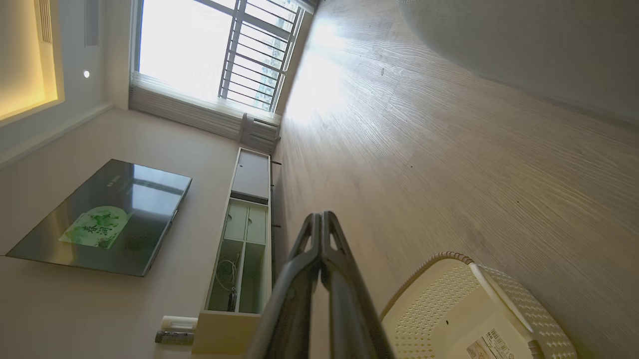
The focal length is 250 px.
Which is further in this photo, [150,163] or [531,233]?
[150,163]

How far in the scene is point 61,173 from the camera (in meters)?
2.101

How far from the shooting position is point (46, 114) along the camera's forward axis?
8.113ft

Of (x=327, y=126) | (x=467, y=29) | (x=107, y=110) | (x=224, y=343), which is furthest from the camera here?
(x=107, y=110)

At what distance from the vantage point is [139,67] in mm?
3656

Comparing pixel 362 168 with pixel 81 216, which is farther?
pixel 81 216

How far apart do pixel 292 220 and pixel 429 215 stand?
1.399 meters

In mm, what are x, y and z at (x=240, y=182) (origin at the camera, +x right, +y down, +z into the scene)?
(-695, 37, 2205)

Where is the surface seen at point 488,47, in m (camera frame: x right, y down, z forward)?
(0.177, -0.137, 0.252)

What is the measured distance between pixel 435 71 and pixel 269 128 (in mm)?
2981

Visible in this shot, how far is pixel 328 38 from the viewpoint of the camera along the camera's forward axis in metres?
2.124

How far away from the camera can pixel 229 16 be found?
3.452 m

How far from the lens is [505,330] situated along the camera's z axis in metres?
0.410

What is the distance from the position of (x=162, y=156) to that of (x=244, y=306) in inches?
83.76

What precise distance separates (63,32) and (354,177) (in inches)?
140.52

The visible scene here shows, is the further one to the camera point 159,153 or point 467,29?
point 159,153

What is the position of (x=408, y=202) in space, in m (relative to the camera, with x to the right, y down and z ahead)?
(0.268, 0.071, 0.738)

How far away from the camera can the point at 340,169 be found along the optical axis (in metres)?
1.274

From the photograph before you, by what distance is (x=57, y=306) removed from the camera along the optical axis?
129.6 centimetres

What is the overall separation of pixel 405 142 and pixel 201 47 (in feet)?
12.779

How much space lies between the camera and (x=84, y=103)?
3.010m

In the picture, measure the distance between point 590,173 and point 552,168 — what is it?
0.053 meters

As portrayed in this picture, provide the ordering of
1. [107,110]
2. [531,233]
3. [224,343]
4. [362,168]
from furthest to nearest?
[107,110] → [224,343] → [362,168] → [531,233]
